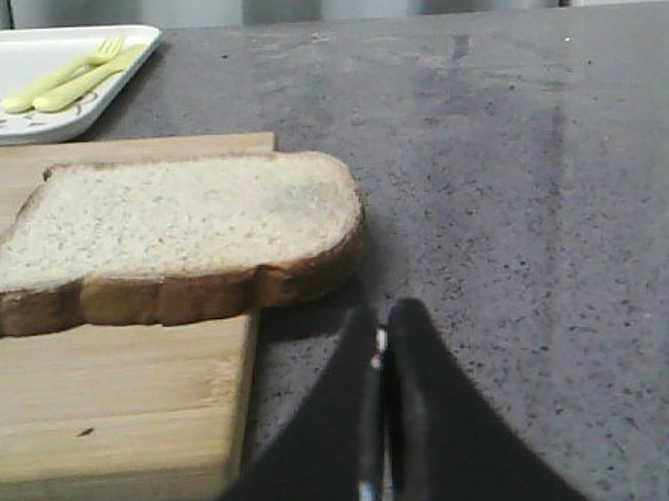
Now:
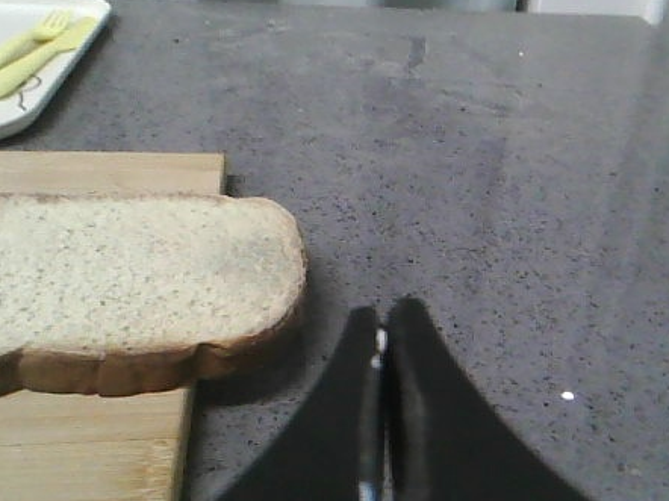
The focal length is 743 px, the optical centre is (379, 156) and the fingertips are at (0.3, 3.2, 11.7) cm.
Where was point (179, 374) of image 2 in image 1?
[239, 300]
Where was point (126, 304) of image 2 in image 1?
[183, 240]
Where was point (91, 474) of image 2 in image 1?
[155, 388]
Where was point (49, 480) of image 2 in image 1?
[112, 395]
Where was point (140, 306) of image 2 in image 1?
[197, 241]
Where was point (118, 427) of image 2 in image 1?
[181, 349]
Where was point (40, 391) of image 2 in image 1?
[101, 324]
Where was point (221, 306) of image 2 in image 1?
[278, 236]
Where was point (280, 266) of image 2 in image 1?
[335, 203]
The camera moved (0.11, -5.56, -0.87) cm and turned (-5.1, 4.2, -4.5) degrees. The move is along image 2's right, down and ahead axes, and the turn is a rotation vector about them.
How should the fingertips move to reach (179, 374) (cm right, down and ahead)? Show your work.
Match in image 1: (239, 300)
Lens distortion: small
Without the rotation = (239, 300) rotated by (5.1, -4.2, 4.5) degrees = (175, 221)
Parallax in y = 221 - 374 = -153 px
Pixels from centre = 221 - 156 = 65 px
Depth = (focal length * move down - pixels from centre * move ahead) / parallax = (743 * (-5.56) - 65 * (-0.87)) / (-153) = (-4131.08 - (-56.55)) / (-153) = -4074.53 / (-153) = 26.6 cm
Right of the camera = (x - centre x) * depth / focal length = (179 - 379) * 26.6 / 743 = -7.2 cm
Down from the camera = (y - centre y) * depth / focal length = (374 - 156) * 26.6 / 743 = 7.8 cm
From the fingertips = (right, down, depth) - fingertips = (-7.2, 7.8, 26.6) - (0.3, 3.2, 11.7) = (-7.5, 4.6, 14.9) cm
Would closing now pinch that exact spot? no
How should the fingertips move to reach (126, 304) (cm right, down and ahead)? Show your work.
Match in image 1: (183, 240)
Lens distortion: small
Without the rotation = (183, 240) rotated by (5.1, -4.2, 4.5) degrees = (121, 157)
Parallax in y = 157 - 304 = -147 px
Pixels from centre = 157 - 156 = 1 px
Depth = (focal length * move down - pixels from centre * move ahead) / parallax = (743 * (-5.56) - 1 * (-0.87)) / (-147) = (-4131.08 - (-0.87)) / (-147) = -4130.21 / (-147) = 28.1 cm
Right of the camera = (x - centre x) * depth / focal length = (126 - 379) * 28.1 / 743 = -9.6 cm
Down from the camera = (y - centre y) * depth / focal length = (304 - 156) * 28.1 / 743 = 5.6 cm
From the fingertips = (right, down, depth) - fingertips = (-9.6, 5.6, 28.1) - (0.3, 3.2, 11.7) = (-9.9, 2.4, 16.4) cm
Would closing now pinch that exact spot? no
